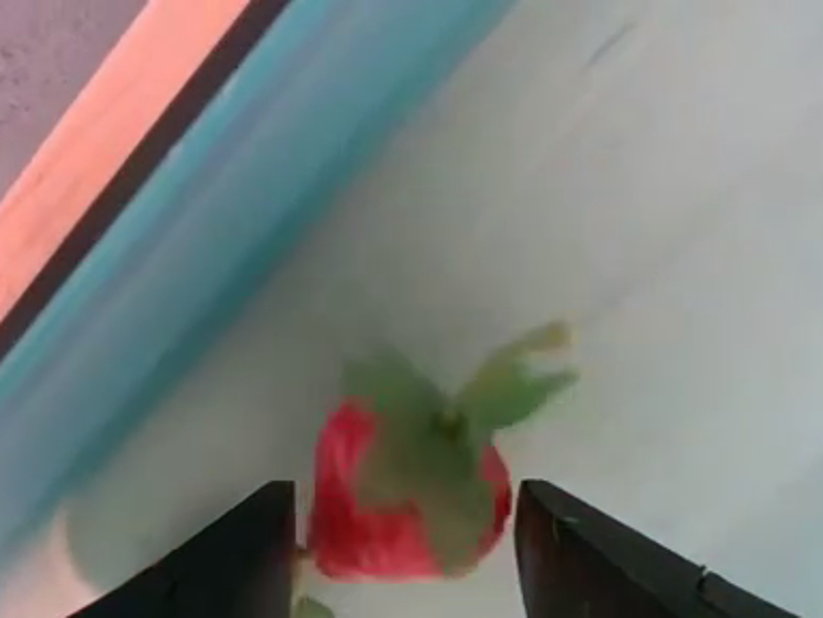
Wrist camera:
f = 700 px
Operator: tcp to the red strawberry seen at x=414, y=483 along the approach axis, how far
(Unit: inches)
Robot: 0.5 in
